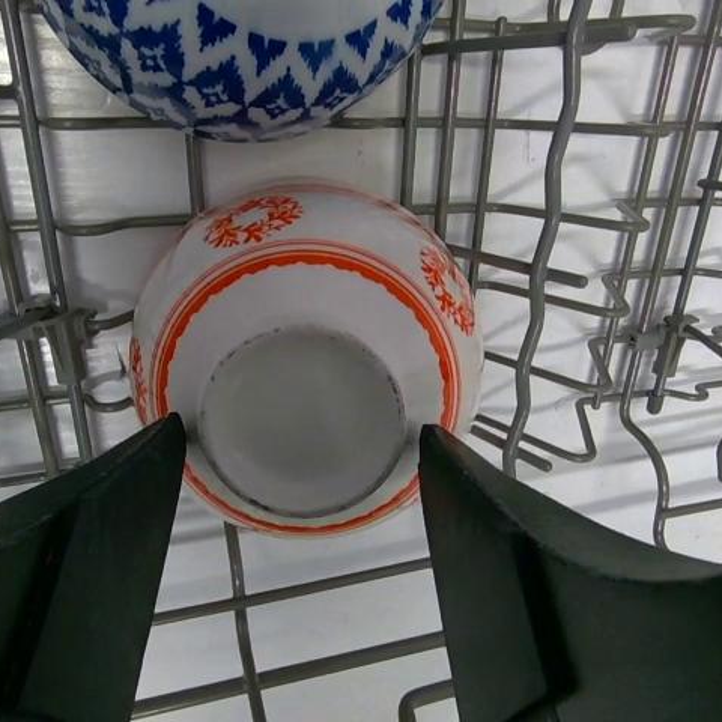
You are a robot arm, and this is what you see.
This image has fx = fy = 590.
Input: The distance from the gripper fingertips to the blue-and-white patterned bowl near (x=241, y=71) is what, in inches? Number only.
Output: 3.4
